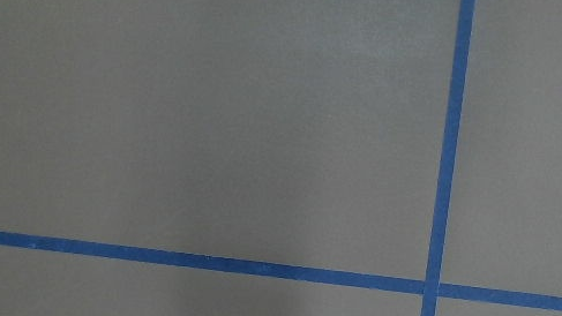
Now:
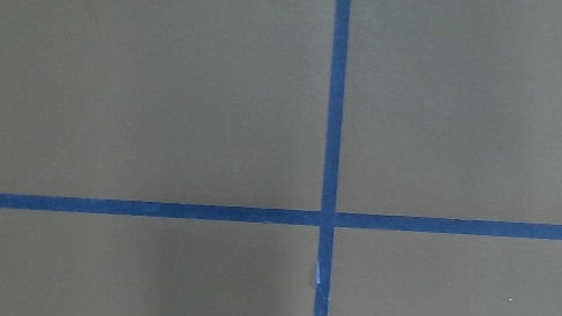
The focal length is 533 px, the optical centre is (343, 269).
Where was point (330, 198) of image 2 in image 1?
[434, 270]
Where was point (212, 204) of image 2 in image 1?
[322, 269]
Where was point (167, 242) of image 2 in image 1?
[277, 303]
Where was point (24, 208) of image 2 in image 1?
[141, 262]
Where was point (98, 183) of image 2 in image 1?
[213, 243]
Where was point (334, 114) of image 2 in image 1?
[442, 190]
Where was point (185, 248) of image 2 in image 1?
[293, 309]
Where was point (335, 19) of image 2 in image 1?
[448, 99]
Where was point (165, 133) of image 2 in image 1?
[280, 198]
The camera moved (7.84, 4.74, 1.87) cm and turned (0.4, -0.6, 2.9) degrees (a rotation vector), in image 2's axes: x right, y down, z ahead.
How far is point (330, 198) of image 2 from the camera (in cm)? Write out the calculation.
Match in image 1: (434, 270)
Lens distortion: small
Without the rotation = (434, 270) rotated by (-0.4, 0.6, -2.9) degrees = (440, 269)
Parallax in x = 440 - 330 = 110 px
Pixels from centre = 440 - 343 = 97 px
Depth = (focal length * move right - pixels from centre * move ahead) / parallax = (533 * 7.84 - 97 * 1.87) / 110 = (4178.72 - 181.39) / 110 = 3997.33 / 110 = 36.3 cm
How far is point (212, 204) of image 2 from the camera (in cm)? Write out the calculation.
Match in image 1: (322, 269)
Lens distortion: small
Without the rotation = (322, 269) rotated by (-0.4, 0.6, -2.9) degrees = (328, 274)
Parallax in x = 328 - 212 = 116 px
Pixels from centre = 328 - 343 = -15 px
Depth = (focal length * move right - pixels from centre * move ahead) / parallax = (533 * 7.84 - (-15) * 1.87) / 116 = (4178.72 - (-28.05)) / 116 = 4206.77 / 116 = 36.3 cm
